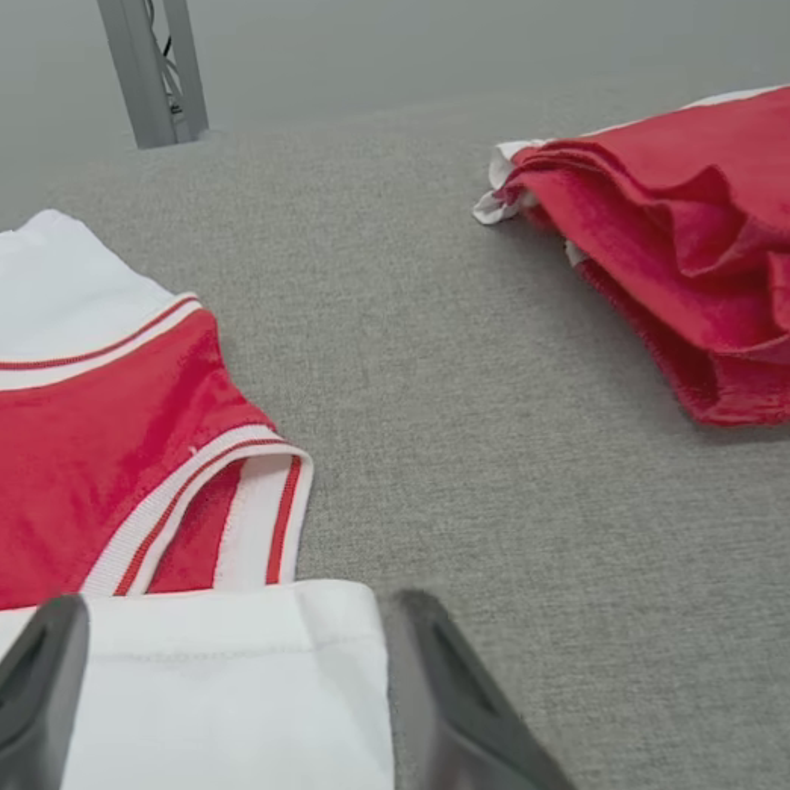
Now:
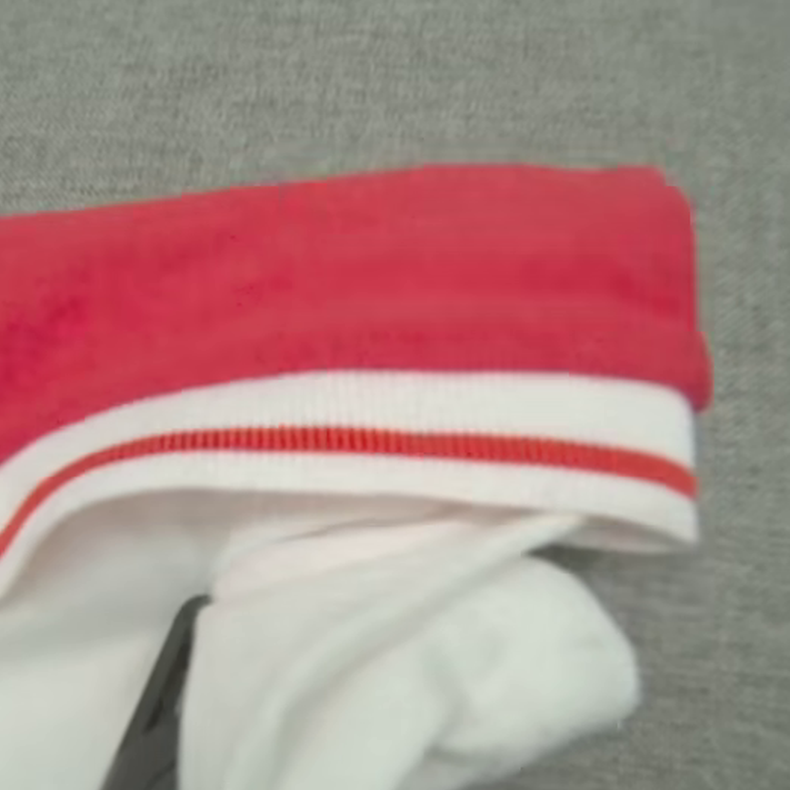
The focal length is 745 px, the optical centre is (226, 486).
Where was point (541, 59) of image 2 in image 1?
[228, 377]
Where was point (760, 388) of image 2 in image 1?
[338, 503]
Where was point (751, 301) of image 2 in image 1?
[331, 467]
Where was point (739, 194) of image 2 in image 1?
[322, 421]
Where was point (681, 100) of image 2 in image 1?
[294, 384]
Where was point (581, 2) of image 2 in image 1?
[246, 346]
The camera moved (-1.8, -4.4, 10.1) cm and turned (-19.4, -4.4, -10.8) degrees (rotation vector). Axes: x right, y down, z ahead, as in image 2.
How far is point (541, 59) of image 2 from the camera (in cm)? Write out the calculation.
Same point in image 1: (228, 377)
Lens distortion: small
With the camera's turn undone = (228, 377) rotated by (19.4, 4.4, 10.8) degrees = (338, 103)
Shift in x = 338 - 541 = -203 px
Pixels from centre = 338 - 226 = 112 px
Depth = (focal length * move right - pixels from centre * move ahead) / shift = (745 * (-1.8) - 112 * 10.1) / (-203) = (-1341 - 1131.2) / (-203) = -2472.2 / (-203) = 12.2 cm
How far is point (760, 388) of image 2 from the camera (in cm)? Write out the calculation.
Same point in image 1: (338, 503)
Lens distortion: too large to triangulate
Depth by eye ~ 9.6 cm
